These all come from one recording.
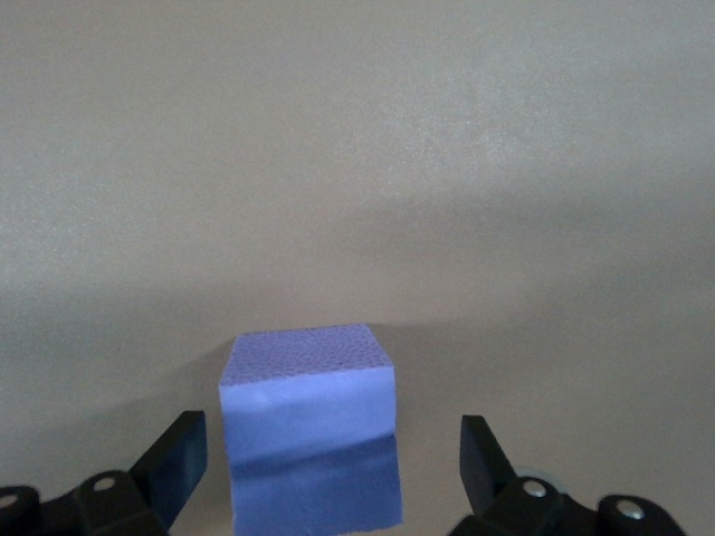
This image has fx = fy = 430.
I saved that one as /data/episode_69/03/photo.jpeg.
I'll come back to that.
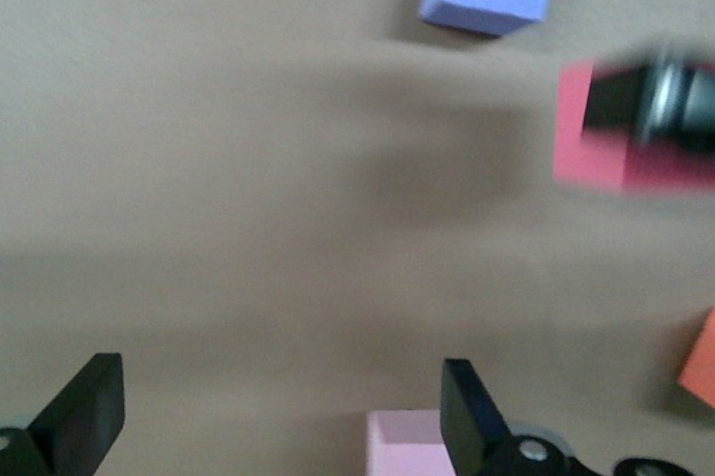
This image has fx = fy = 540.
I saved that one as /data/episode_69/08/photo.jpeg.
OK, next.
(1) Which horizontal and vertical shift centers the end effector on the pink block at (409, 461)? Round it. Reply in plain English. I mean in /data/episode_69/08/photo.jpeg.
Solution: 3 inches to the right and 5 inches down in the tool frame.
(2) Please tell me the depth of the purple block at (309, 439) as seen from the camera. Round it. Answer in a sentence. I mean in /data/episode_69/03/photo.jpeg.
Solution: Its depth is about 6 inches.
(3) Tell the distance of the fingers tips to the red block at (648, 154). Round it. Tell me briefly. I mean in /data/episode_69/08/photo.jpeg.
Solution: Looks like 6 inches.
